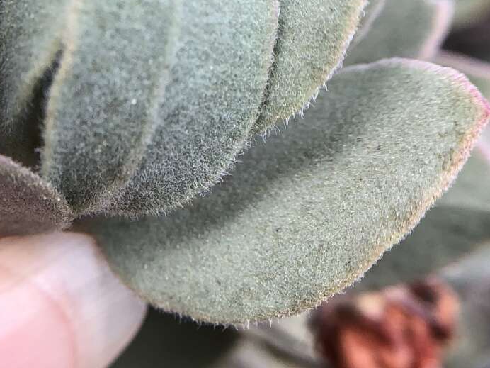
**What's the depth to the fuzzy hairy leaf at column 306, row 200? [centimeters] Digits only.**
5.4

